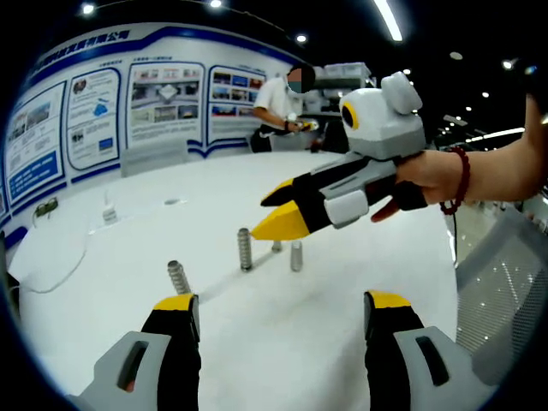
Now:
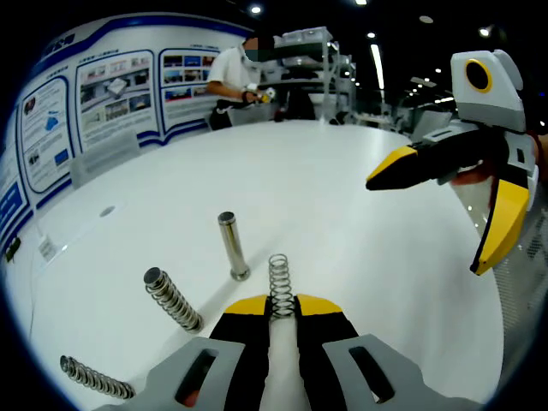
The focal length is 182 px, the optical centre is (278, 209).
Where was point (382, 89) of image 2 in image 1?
hidden
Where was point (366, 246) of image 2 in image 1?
[352, 248]
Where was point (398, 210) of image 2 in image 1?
[385, 233]
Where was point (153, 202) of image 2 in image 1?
[213, 203]
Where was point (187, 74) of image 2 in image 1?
[233, 93]
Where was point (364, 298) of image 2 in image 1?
[342, 270]
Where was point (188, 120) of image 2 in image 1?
[231, 137]
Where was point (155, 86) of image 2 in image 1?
[203, 99]
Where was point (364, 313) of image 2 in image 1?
[340, 277]
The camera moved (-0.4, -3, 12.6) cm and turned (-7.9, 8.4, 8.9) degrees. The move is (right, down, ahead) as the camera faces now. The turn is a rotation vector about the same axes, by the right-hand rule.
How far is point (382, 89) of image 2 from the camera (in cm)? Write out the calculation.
Same point in image 1: hidden, so can't triangulate
Depth ≈ 362.9 cm
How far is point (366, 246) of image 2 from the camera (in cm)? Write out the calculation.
Same point in image 1: (352, 248)
Lens distortion: too large to triangulate
Depth ≈ 16.4 cm
